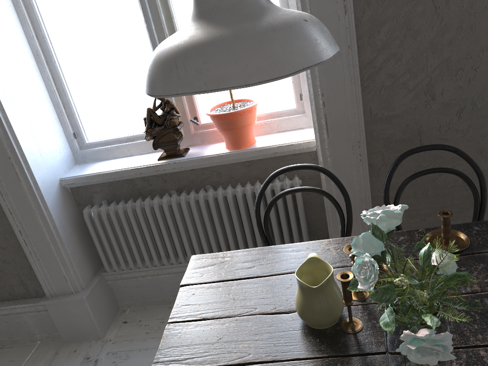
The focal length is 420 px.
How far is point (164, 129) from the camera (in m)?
2.09
